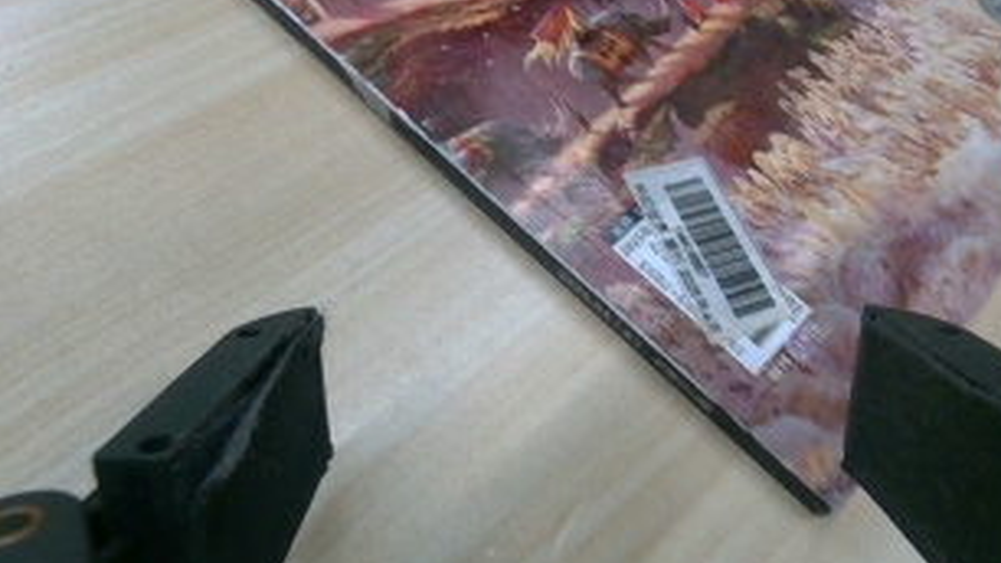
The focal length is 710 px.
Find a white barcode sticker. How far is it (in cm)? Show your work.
Location: (737, 302)
Endpoints: (655, 169), (754, 331)
Span in pixels = √((754 - 655)² + (331 - 169)²) = 190 px
True span ≈ 3.9 cm
Distance = focal length · true span / span in pixels = 710 · 3.9 / 190 = 14.6 cm
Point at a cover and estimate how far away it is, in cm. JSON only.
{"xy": [767, 103], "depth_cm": 16.5}
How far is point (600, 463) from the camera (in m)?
0.124
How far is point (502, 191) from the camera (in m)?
0.142
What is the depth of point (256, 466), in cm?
7.4
